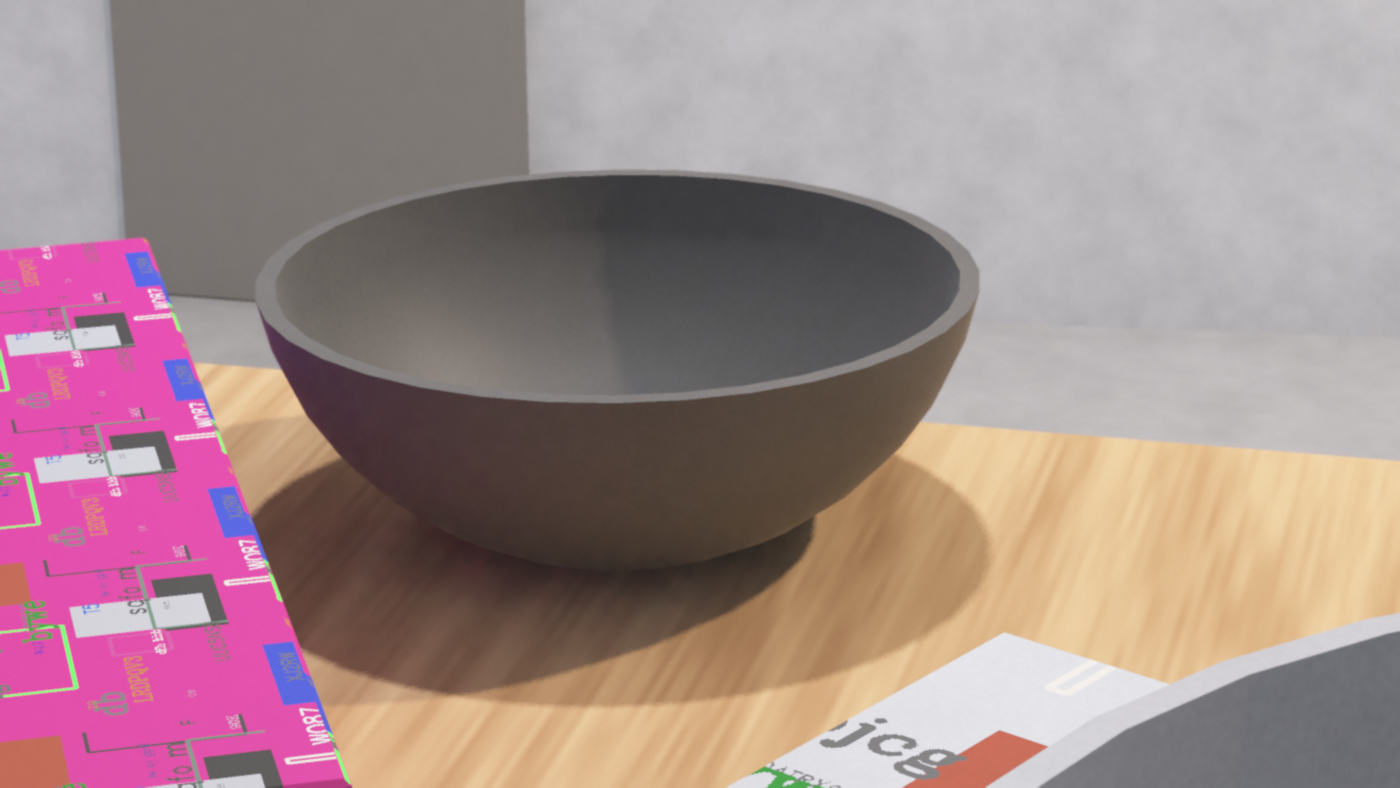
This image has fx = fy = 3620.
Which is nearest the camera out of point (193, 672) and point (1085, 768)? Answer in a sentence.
Of point (193, 672) and point (1085, 768), the lower depth value goes to point (1085, 768).
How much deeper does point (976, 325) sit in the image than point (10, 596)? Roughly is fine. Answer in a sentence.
The depth gap between point (10, 596) and the farther point (976, 325) is 251 cm.
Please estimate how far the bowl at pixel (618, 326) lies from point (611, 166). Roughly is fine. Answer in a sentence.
From the bowl at pixel (618, 326) to point (611, 166) it is 237 cm.
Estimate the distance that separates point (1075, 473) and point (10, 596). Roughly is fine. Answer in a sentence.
A straight line from point (1075, 473) to point (10, 596) would be 19 cm long.
